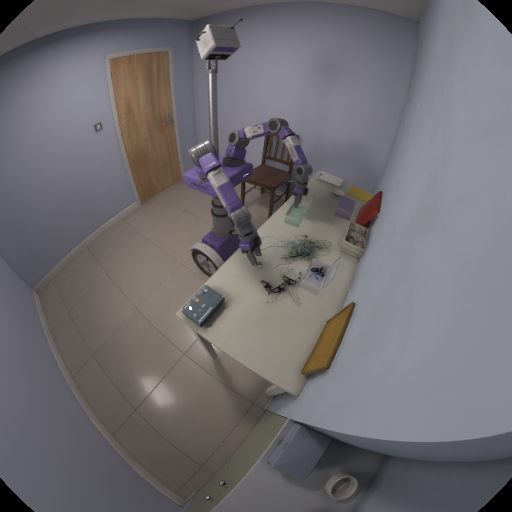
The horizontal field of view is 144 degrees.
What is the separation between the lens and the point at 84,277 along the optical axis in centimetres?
164.7

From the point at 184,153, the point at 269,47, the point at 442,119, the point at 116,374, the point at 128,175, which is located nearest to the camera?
the point at 442,119

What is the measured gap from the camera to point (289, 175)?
7.186 ft

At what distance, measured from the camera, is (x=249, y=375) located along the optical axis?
1.247 metres

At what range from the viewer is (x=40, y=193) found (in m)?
1.145

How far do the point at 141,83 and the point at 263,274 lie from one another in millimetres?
2532

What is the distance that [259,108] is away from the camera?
193.2 cm

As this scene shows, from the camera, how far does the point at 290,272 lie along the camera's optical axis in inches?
36.07

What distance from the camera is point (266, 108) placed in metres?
1.892

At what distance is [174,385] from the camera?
114.8cm

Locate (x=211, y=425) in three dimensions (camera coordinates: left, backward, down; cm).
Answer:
(29.1, -99.0, 110.9)

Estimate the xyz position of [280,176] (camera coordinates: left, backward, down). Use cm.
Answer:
(-27.2, -213.7, -88.2)

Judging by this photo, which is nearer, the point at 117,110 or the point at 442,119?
the point at 442,119

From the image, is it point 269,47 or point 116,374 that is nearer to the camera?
point 116,374

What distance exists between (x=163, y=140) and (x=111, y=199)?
1037 mm

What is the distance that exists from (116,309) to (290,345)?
1580 millimetres

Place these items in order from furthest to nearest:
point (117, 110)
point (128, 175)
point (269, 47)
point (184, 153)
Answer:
point (184, 153), point (128, 175), point (117, 110), point (269, 47)

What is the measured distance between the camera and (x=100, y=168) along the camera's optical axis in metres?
1.685

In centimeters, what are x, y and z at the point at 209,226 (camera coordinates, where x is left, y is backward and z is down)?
(51.7, -221.3, -32.8)

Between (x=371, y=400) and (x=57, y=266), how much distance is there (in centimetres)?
287.9

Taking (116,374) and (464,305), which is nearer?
(464,305)

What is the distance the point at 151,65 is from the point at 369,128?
8.234 ft

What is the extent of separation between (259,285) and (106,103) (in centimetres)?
239.6
